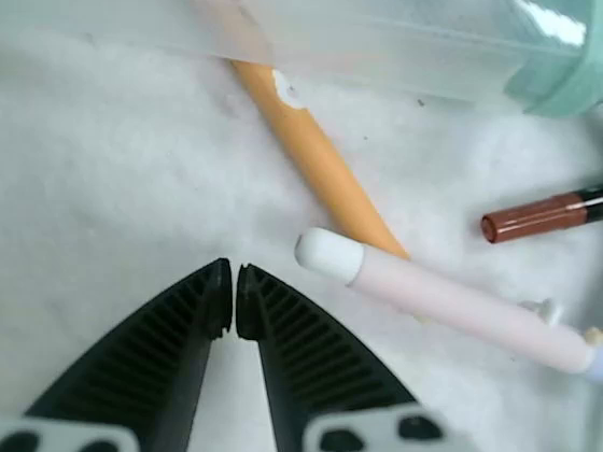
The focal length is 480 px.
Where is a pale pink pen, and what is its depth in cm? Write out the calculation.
Location: (383, 276)
Edges: (445, 324), (461, 284)
Size in the image = √((461 − 445)² + (324 − 284)²) = 43 px
Physical size ≈ 1.3 cm
Depth = focal length × physical size ÷ size in the image = 480 × 1.3 ÷ 43 = 14.5 cm
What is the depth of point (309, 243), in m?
0.141
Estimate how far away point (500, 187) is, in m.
0.166
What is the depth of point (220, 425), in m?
0.161
